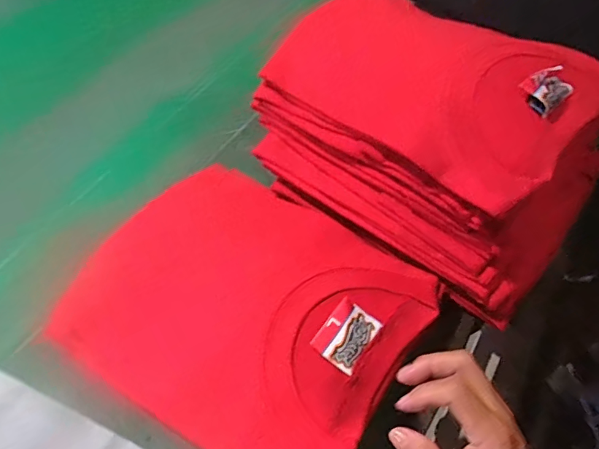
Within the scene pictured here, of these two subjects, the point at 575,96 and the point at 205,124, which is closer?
the point at 575,96

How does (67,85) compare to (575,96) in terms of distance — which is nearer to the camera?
(575,96)

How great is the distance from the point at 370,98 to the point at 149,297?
271 millimetres

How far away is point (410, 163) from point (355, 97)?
9.3cm

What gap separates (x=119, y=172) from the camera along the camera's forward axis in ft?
1.965

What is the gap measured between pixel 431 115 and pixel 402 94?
4.2 cm

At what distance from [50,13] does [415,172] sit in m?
0.712

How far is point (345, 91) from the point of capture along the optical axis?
0.429m

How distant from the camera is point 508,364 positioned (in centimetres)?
150.0

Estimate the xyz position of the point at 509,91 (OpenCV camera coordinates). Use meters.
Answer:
(0.166, -0.105, 0.356)

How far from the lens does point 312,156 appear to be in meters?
0.465

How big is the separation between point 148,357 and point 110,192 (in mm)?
229

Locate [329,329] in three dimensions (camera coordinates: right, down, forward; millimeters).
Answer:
(25, 83, 367)

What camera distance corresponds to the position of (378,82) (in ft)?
1.379

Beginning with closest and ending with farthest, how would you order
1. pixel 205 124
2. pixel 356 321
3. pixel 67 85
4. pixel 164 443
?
pixel 356 321, pixel 164 443, pixel 205 124, pixel 67 85

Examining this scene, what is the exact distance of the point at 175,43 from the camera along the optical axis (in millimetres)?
810

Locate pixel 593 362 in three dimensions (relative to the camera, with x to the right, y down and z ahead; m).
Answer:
(0.847, 0.398, 1.250)

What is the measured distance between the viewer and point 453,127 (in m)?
0.355

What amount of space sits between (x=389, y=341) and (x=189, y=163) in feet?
1.138

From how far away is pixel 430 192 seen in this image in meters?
0.375

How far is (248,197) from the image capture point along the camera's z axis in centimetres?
50.7

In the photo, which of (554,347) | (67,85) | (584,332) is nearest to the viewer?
(67,85)

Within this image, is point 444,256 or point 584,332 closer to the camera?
point 444,256
